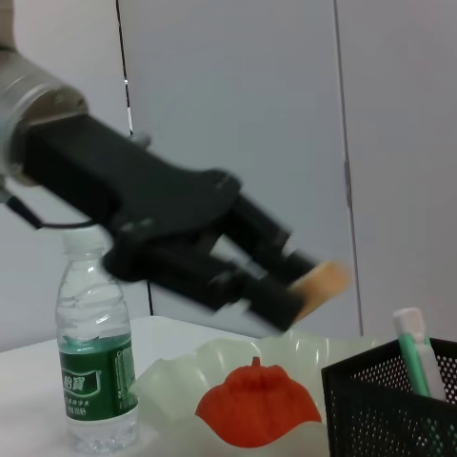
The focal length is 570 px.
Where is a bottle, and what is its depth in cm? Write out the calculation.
Pixel: (92, 319)
Edge pixels: (58, 345), (130, 338)
Span in the image = √((130 - 58)² + (345 - 338)²) = 72 px
Physical span ≈ 5.8 cm
Distance = focal length × physical span / span in the image = 570 × 5.8 / 72 = 45.9 cm
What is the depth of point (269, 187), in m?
0.70
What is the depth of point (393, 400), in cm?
24.8
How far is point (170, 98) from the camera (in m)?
0.83
